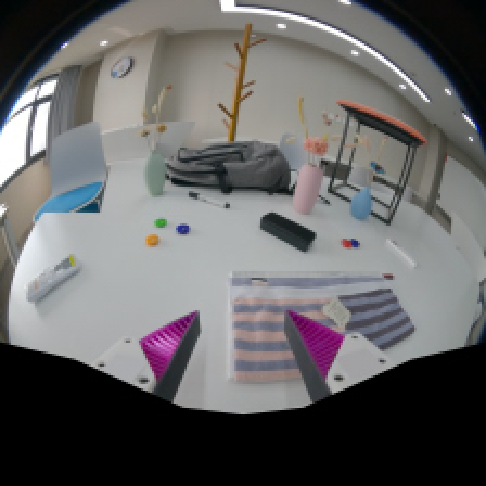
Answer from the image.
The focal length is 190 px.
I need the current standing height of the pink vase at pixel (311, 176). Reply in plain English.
As it sits, the pink vase at pixel (311, 176) is 14.1 cm tall.

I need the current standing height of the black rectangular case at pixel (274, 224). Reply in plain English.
As it sits, the black rectangular case at pixel (274, 224) is 3.5 cm tall.

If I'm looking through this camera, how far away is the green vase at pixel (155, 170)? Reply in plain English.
The distance from the camera to the green vase at pixel (155, 170) comes out to 50.1 cm.

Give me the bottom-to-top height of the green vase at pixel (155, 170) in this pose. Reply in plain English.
As it sits, the green vase at pixel (155, 170) is 12.9 cm tall.

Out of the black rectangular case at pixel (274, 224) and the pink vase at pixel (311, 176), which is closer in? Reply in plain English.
In the comparison between the black rectangular case at pixel (274, 224) and the pink vase at pixel (311, 176), the closer to the camera is the black rectangular case.

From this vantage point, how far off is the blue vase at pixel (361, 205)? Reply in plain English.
Relative to the camera, the blue vase at pixel (361, 205) sits at a depth of 58.7 cm.

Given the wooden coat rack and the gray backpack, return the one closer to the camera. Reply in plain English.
Looking at the wooden coat rack and the gray backpack, the camera sits closer to the gray backpack.

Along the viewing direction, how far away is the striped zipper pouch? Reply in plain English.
The distance from the camera to the striped zipper pouch comes out to 26.7 cm.

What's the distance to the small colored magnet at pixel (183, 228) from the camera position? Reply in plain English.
The depth at the small colored magnet at pixel (183, 228) is 40.0 cm.

